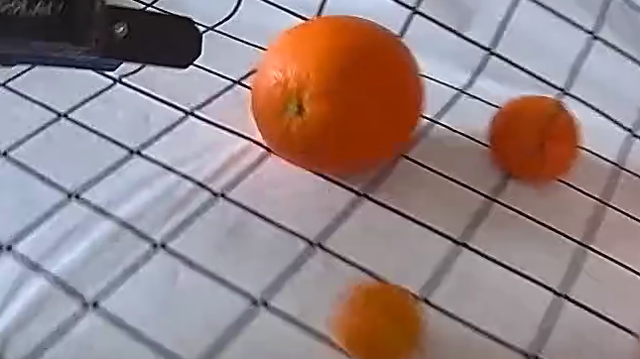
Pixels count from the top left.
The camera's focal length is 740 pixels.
Verify: width of the tangerine near [333, 92] > 50 mm? Reply YES or NO.
YES
the small orange near [532, 137] or the tangerine near [333, 92] nearer to camera
the tangerine
What is the true 3D distance from the tangerine near [333, 92] to the small orange near [532, 137]?
around 106 mm
